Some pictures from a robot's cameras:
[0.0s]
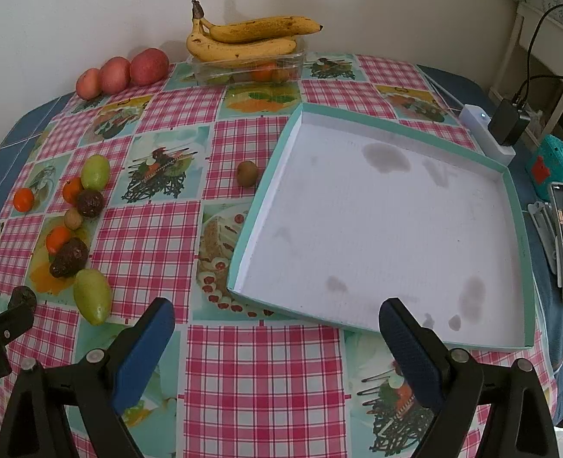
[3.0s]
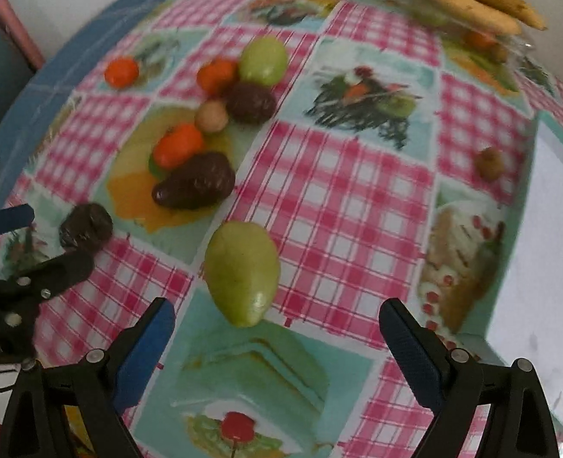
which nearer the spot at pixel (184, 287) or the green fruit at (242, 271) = the green fruit at (242, 271)
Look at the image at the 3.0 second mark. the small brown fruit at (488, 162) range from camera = 6 inches
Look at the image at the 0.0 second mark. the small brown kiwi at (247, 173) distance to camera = 10 inches
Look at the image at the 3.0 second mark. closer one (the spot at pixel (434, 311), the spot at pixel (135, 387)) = the spot at pixel (135, 387)
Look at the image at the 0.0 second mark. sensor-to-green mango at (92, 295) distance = 7 inches
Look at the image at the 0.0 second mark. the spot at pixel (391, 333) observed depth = 4 inches
